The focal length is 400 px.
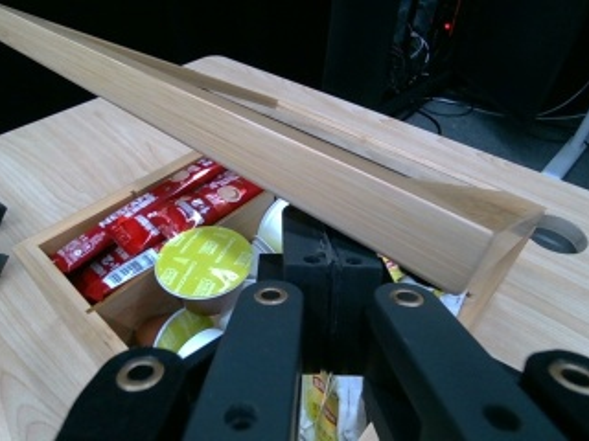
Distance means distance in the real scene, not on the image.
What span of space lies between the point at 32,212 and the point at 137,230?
0.203m

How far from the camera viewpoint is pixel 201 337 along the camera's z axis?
0.687ft

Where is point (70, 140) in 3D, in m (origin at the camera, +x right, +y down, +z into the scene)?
(-0.265, -0.095, 0.463)

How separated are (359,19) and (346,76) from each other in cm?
24.6

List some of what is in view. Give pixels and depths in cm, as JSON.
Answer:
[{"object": "lid", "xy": [262, 146], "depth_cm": 9.5}, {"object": "yellow-topped capsule", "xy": [203, 260], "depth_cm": 21.4}]

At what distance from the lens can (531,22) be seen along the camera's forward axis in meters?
1.406

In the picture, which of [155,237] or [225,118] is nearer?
[225,118]

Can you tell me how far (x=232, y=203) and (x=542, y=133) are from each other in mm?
1846

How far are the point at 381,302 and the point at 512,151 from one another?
1.782 metres

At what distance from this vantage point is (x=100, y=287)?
21.3 centimetres

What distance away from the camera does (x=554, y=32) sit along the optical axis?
4.287ft

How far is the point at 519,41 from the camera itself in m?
1.467

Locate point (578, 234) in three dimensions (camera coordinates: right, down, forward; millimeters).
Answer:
(251, 12, 359)

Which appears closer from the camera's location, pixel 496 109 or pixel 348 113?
pixel 348 113

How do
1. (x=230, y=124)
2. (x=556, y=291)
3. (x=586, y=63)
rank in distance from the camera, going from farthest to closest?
(x=586, y=63) > (x=556, y=291) > (x=230, y=124)

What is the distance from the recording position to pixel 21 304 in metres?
0.295

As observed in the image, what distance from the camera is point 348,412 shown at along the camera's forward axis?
174mm

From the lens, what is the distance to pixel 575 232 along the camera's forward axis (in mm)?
362
